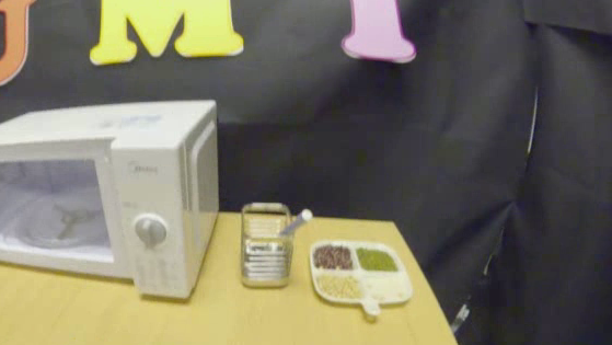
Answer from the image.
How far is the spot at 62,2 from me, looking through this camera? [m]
Its depth is about 0.603 m.
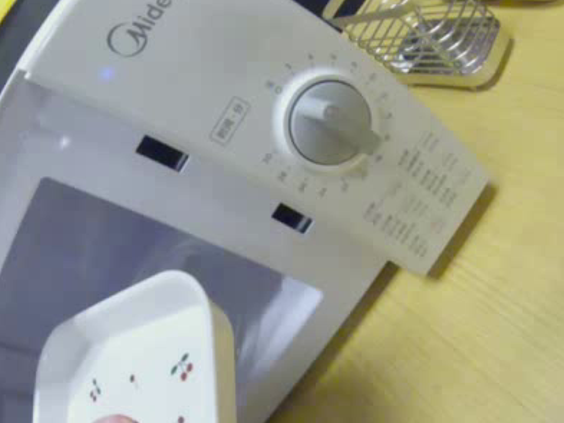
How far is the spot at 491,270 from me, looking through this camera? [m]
Its depth is about 0.245 m.
